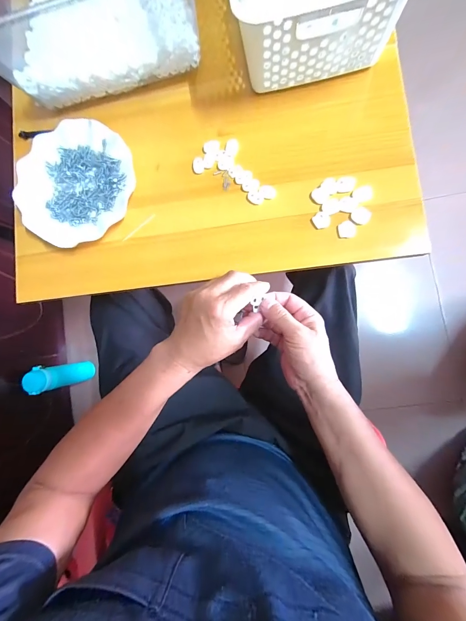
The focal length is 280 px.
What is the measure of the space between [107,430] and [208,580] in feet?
0.578

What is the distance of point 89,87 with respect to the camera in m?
0.404

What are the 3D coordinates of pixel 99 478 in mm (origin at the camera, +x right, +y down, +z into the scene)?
(-157, 197, 325)

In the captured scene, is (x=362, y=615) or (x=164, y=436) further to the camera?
(x=164, y=436)

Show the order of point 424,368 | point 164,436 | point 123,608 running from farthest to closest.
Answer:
point 424,368, point 164,436, point 123,608

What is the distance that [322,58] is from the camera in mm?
347

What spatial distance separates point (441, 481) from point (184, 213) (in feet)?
3.112

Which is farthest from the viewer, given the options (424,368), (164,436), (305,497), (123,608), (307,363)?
(424,368)

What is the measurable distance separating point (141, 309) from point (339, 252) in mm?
340

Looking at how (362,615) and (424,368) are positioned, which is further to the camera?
(424,368)

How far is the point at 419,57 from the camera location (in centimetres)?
91.9

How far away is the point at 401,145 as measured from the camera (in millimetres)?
364

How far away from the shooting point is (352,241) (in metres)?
0.369

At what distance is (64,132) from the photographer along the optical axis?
41.8 centimetres

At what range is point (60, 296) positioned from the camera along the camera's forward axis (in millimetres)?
421

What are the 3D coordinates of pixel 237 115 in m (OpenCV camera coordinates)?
(0.006, -0.287, 0.408)

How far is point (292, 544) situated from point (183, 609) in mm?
117

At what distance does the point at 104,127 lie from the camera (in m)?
0.410

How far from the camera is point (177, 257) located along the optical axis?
41.1 cm

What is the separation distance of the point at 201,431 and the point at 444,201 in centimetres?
105.0

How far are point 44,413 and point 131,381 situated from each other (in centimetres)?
63.2

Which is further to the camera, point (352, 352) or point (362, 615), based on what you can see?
point (352, 352)

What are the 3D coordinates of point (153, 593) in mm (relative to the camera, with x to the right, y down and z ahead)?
(-58, 206, 202)
